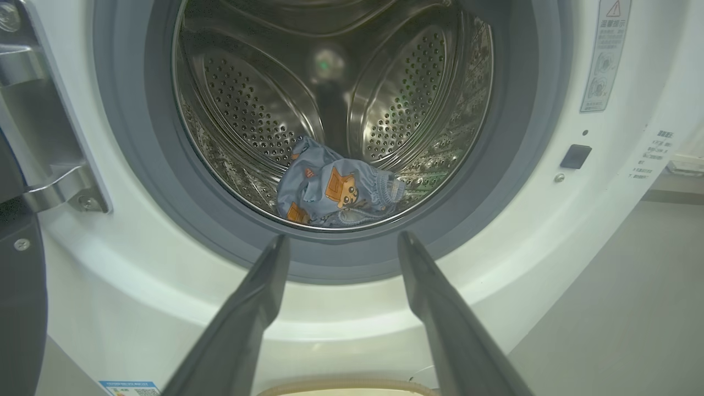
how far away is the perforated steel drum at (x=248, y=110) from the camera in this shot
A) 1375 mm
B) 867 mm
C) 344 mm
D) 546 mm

D

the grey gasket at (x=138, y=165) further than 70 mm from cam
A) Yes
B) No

A

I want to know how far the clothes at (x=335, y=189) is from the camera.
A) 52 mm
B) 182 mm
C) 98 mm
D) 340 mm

D

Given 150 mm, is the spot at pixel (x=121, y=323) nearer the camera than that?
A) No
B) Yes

A

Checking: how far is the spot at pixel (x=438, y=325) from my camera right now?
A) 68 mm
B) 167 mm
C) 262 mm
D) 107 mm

A

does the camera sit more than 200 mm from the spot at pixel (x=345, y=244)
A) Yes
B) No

A

